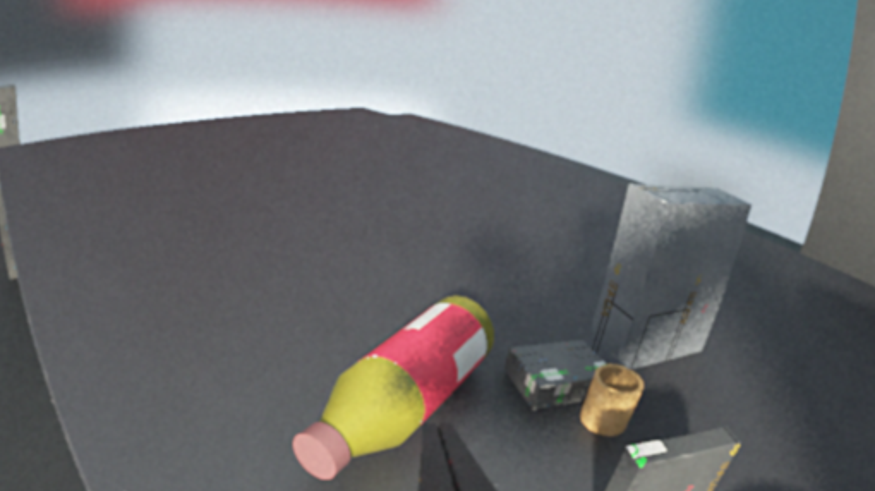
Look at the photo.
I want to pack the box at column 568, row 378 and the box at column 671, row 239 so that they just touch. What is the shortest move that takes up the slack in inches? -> About 0.9 inches
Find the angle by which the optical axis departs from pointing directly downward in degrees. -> About 67 degrees
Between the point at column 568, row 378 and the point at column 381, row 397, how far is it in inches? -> About 6.2 inches
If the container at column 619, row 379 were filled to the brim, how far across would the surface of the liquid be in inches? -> About 1.2 inches
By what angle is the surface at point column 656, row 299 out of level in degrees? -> About 90 degrees
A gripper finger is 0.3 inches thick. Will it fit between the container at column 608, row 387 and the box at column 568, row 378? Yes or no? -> No
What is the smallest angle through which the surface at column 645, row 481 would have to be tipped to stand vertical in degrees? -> About 0 degrees
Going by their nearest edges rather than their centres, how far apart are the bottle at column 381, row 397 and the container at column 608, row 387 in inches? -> About 3.2 inches
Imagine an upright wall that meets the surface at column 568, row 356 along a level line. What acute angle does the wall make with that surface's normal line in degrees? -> About 0 degrees
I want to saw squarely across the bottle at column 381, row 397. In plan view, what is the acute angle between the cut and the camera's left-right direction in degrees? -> About 26 degrees
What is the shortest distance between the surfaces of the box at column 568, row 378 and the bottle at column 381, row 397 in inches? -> About 0.6 inches
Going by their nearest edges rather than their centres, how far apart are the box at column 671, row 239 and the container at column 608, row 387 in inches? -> About 1.9 inches
